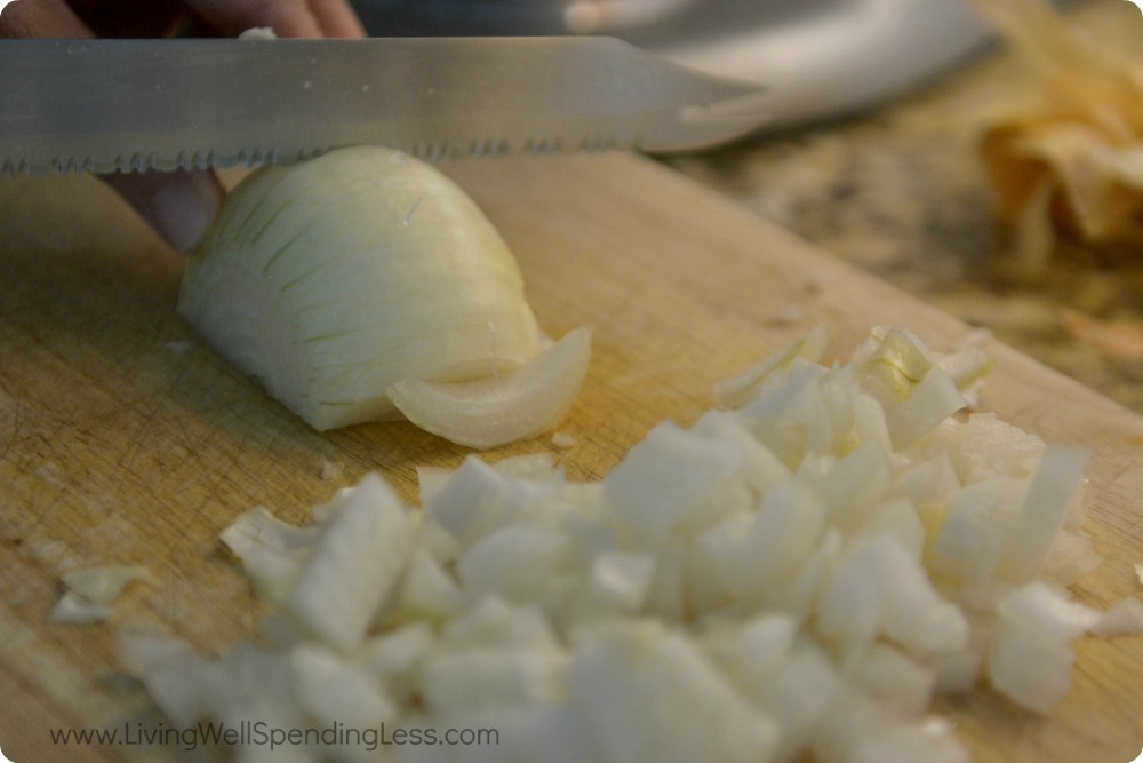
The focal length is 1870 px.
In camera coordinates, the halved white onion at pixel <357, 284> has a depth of 364 mm.
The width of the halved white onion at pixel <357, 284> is 68 mm.
